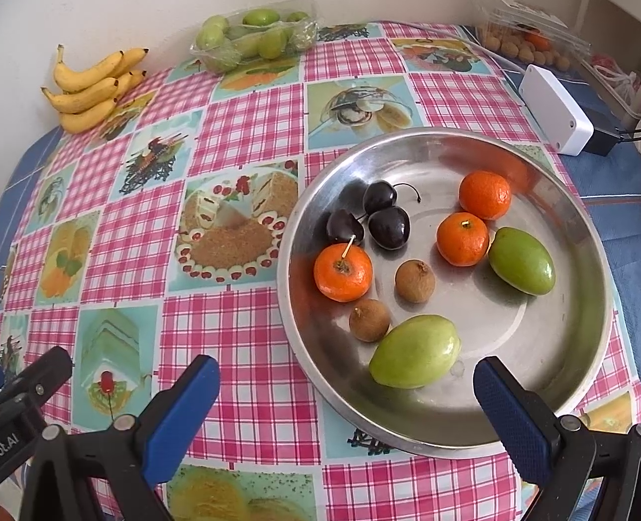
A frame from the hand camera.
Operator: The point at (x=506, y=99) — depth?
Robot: Roughly 10.9 in from the viewpoint.
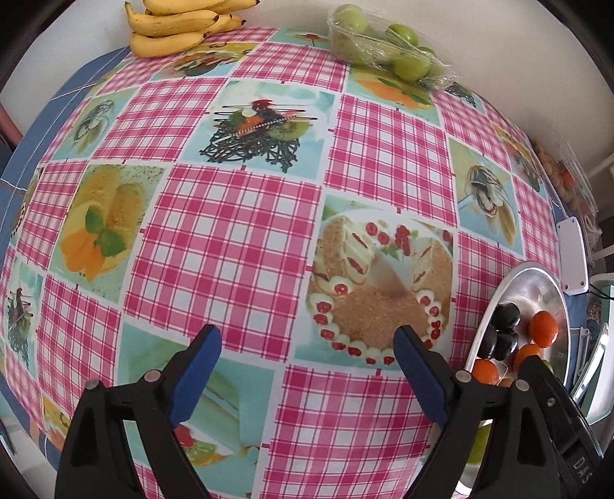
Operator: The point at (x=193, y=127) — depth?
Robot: Roughly 6.7 in from the viewpoint.
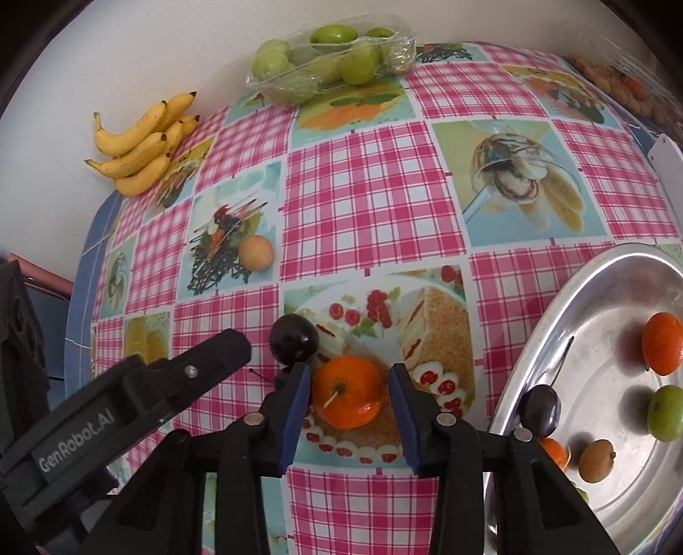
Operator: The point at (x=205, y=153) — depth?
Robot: Roughly 10.6 in from the viewpoint.
